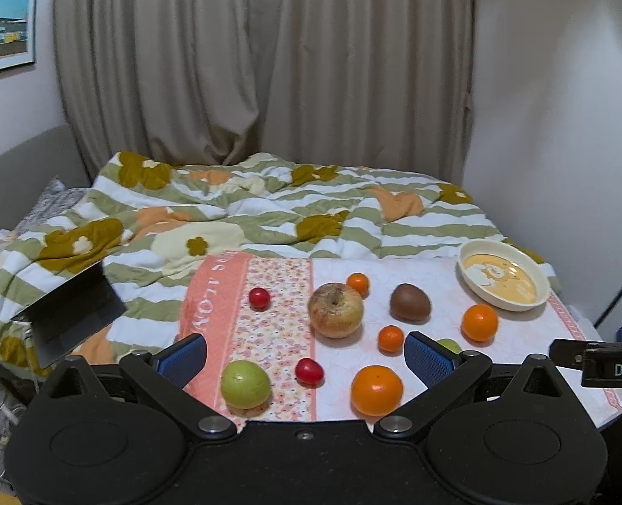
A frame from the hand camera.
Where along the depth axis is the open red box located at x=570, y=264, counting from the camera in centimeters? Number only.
No open red box in view.
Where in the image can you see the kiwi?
x=410, y=302
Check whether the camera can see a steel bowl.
No.
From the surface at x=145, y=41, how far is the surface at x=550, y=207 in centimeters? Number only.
185.2
